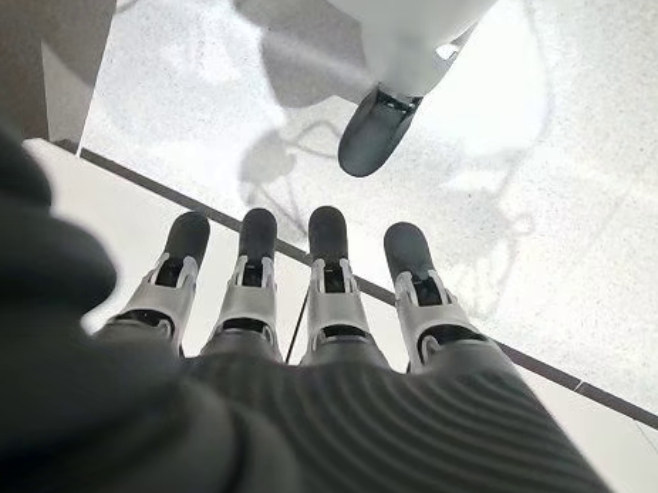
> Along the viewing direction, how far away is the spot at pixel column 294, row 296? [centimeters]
43.5
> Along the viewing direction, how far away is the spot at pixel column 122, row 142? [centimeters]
54.1
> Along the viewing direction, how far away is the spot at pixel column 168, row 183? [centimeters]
55.0
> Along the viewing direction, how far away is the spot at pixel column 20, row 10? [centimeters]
49.8
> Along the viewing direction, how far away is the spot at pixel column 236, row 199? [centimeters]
55.2
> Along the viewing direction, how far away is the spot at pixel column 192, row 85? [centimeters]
52.0
